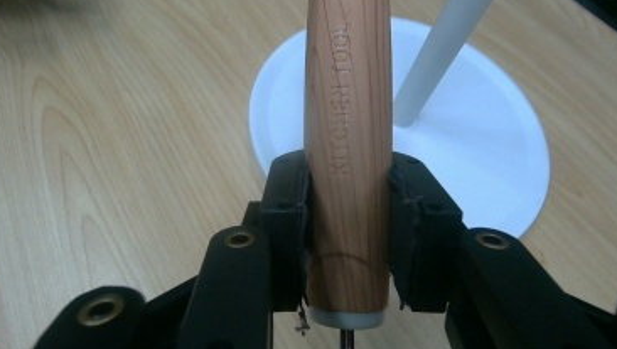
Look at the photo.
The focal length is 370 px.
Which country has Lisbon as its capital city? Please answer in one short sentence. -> Lisbon is the capital city of Portugal.
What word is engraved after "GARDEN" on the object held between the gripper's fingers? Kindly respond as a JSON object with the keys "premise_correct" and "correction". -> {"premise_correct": false, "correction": "The engraving does not include the word GARDEN; it reads KITCHEN TOOL."}
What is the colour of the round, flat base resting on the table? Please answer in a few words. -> White
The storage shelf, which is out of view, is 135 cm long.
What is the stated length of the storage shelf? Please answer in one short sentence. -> The storage shelf is stated to be 135 cm long.
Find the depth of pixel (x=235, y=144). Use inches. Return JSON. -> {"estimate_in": 9.7}
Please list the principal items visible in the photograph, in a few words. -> Engraved handle, gripper fingers, round base with post, tabletop
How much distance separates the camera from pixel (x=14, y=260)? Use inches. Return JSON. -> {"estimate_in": 7.6}
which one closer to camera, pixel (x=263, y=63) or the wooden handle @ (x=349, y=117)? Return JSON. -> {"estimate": "wooden handle @ (x=349, y=117)"}
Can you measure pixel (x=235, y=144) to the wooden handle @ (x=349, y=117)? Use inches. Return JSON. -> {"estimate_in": 6.5}
